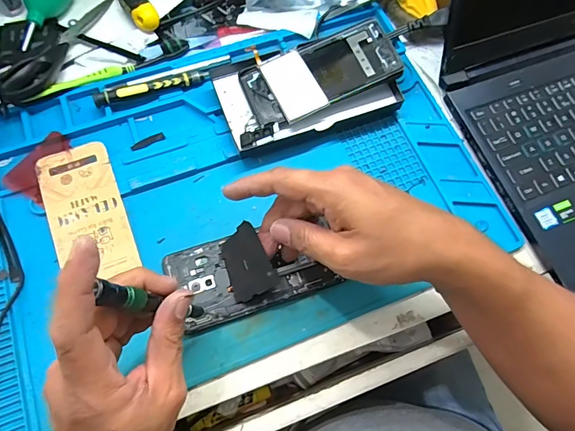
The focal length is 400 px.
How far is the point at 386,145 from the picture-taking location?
415 mm

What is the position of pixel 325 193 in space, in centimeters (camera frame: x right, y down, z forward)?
(2.5, -1.5, 26.5)

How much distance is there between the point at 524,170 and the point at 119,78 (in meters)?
0.426

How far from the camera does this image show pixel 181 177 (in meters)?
0.391

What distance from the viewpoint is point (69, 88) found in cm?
41.4

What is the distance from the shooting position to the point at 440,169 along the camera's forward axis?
0.401 metres

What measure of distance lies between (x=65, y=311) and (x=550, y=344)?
302 mm

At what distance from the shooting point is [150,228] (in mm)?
375

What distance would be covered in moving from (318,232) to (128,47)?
329mm

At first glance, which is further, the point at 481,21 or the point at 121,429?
the point at 481,21

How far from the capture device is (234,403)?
409 mm

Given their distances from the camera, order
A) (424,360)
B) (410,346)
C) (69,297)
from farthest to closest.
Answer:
(410,346), (424,360), (69,297)

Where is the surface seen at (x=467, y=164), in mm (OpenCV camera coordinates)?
(185, -52, 406)

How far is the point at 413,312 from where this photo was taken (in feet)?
1.170

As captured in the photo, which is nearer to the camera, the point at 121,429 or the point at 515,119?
the point at 121,429

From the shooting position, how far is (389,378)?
353 mm

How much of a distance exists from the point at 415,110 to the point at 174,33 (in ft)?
0.949

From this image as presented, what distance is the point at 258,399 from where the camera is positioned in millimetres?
410

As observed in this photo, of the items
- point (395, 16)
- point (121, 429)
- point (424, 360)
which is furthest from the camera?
point (395, 16)

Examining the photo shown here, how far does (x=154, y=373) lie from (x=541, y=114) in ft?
1.429

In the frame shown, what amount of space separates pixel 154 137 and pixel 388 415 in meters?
0.346

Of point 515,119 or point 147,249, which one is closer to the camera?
point 147,249

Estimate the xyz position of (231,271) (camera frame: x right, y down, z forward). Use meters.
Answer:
(-0.050, 0.050, 0.352)
